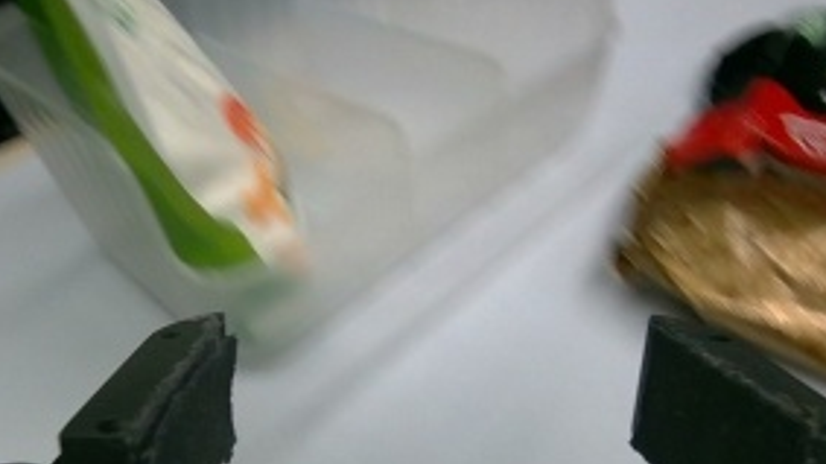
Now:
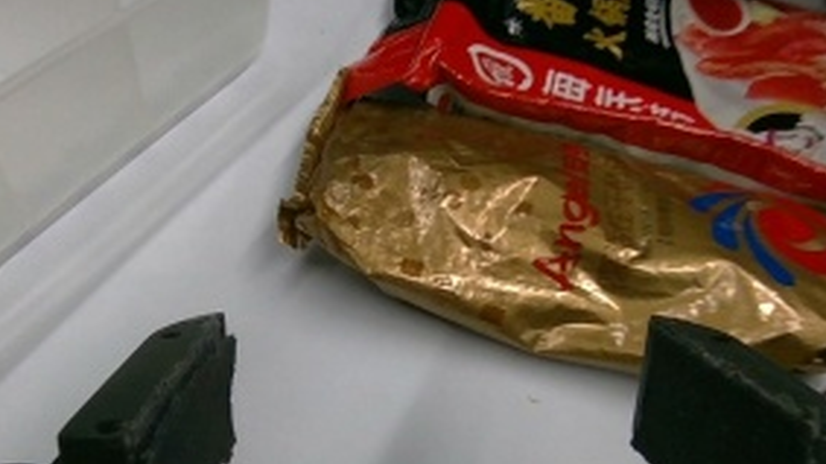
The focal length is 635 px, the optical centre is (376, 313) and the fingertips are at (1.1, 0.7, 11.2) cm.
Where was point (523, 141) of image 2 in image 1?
out of view
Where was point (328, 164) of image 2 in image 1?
[654, 212]
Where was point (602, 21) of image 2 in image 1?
out of view
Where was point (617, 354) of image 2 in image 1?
out of view
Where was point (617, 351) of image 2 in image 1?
out of view
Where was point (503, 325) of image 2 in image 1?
[825, 357]
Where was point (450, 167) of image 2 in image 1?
[768, 216]
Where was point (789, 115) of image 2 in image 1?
out of view
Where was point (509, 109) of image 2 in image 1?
[825, 170]
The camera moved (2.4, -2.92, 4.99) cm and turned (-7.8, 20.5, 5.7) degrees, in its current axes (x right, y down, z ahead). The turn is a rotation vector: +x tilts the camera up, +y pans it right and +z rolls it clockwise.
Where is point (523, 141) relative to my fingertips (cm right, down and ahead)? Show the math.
Same point in image 1: out of view, so can't triangulate
Depth ≈ 20.5 cm
Right of the camera = (x - centre x) * depth / focal length = (523 - 376) * 20.5 / 635 = 4.7 cm
Down from the camera = (y - centre y) * depth / focal length = (141 - 313) * 20.5 / 635 = -5.6 cm
From the fingertips = (right, down, depth) - fingertips = (4.7, -5.6, 20.5) - (1.1, 0.7, 11.2) = (3.6, -6.3, 9.3) cm
Would closing now pinch that exact spot? no
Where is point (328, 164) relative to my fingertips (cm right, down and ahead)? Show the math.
Same point in image 1: (654, 212)
Lens distortion: small
Corrected for the turn = (654, 212) rotated by (7.8, -20.5, -5.7) degrees = (401, 117)
Parallax in x = 401 - 328 = 73 px
Pixels from centre = 401 - 376 = 25 px
Depth = (focal length * move right - pixels from centre * move ahead) / parallax = (635 * 2.4 - 25 * 4.99) / 73 = (1524 - 124.75) / 73 = 1399.25 / 73 = 19.2 cm
Right of the camera = (x - centre x) * depth / focal length = (328 - 376) * 19.2 / 635 = -1.5 cm
Down from the camera = (y - centre y) * depth / focal length = (164 - 313) * 19.2 / 635 = -4.5 cm
From the fingertips = (right, down, depth) - fingertips = (-1.5, -4.5, 19.2) - (1.1, 0.7, 11.2) = (-2.6, -5.2, 8.0) cm
Would closing now pinch that exact spot? no
